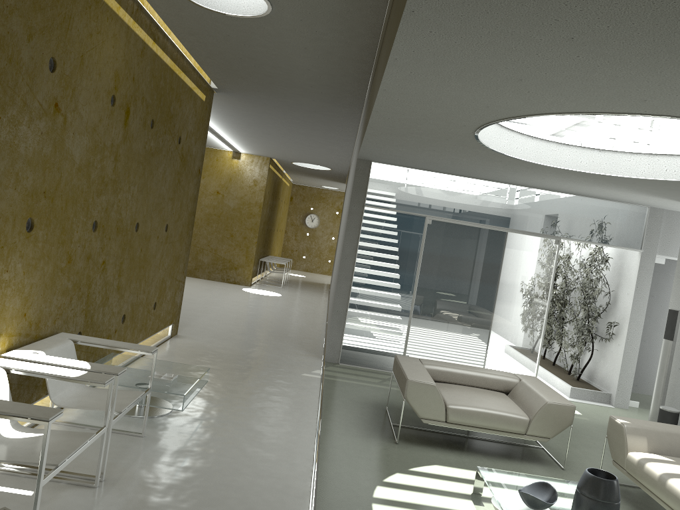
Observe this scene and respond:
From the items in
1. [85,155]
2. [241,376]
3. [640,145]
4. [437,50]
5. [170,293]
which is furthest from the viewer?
[170,293]

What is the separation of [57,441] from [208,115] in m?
5.42

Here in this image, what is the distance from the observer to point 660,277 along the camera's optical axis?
7976 millimetres

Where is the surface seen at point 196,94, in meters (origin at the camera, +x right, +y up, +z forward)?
(-1.71, 1.92, 7.04)

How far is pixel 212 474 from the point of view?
3891 mm

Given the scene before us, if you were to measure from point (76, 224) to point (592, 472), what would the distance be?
3915mm

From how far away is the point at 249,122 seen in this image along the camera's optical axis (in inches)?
391

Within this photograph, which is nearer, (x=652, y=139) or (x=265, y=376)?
(x=652, y=139)

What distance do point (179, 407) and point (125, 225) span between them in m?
1.80

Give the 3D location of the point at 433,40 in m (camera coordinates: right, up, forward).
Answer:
(0.45, 1.04, 2.85)

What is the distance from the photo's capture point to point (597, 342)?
8.59 m

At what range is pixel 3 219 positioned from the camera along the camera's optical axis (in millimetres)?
3372

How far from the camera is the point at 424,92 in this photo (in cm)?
385

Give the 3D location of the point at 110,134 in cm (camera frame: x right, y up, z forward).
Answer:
(-183, 96, 469)

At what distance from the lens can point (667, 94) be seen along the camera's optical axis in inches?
122

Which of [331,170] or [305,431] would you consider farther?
[331,170]

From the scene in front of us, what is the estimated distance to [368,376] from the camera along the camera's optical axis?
7350 millimetres

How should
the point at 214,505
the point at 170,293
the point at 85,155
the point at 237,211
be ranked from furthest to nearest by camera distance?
the point at 237,211 → the point at 170,293 → the point at 85,155 → the point at 214,505

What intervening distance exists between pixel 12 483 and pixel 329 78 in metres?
4.63

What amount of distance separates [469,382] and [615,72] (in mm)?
3595

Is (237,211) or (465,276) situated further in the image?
(237,211)

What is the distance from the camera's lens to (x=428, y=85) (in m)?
3.67

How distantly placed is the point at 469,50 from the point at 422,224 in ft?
16.0
